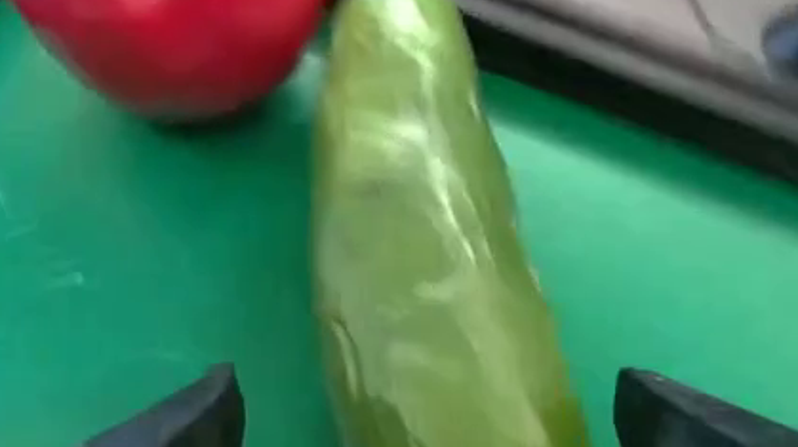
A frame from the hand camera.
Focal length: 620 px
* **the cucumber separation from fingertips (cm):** 1.4
